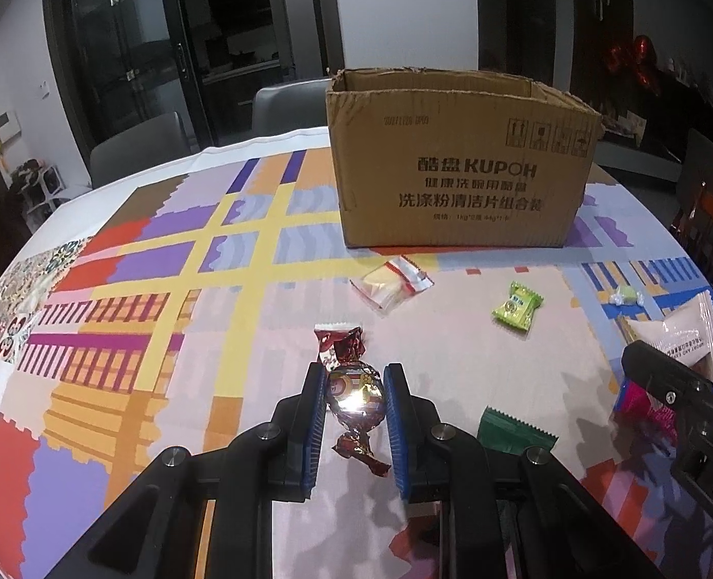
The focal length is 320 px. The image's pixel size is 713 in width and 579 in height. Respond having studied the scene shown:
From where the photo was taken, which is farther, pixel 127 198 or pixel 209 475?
pixel 127 198

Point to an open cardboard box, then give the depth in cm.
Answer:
[461,170], 23.2 cm

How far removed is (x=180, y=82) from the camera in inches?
44.36

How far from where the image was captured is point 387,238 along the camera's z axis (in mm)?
293

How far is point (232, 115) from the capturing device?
286.7cm

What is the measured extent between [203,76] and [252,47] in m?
0.638

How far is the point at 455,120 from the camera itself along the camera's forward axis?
20.1 centimetres

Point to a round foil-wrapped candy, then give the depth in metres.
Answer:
[356,393], 0.105 metres

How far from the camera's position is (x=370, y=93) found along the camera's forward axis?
0.633ft

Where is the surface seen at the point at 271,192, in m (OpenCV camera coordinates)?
(-0.118, -0.136, 0.414)

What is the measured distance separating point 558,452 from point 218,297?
12.02 inches

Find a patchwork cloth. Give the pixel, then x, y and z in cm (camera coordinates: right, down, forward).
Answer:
(154, 303), at (-21.1, 1.4, 28.1)

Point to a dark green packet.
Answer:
(513, 432)

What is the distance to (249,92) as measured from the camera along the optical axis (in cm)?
271.1

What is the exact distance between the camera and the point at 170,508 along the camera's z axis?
4.3 centimetres

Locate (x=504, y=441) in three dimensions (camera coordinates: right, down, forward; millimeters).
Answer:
(90, 91, 159)

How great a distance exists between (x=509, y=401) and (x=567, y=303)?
0.381ft

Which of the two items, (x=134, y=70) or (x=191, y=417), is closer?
(x=191, y=417)

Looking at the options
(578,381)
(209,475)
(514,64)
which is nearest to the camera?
(209,475)

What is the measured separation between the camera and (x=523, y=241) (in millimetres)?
281

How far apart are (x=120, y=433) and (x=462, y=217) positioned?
347mm
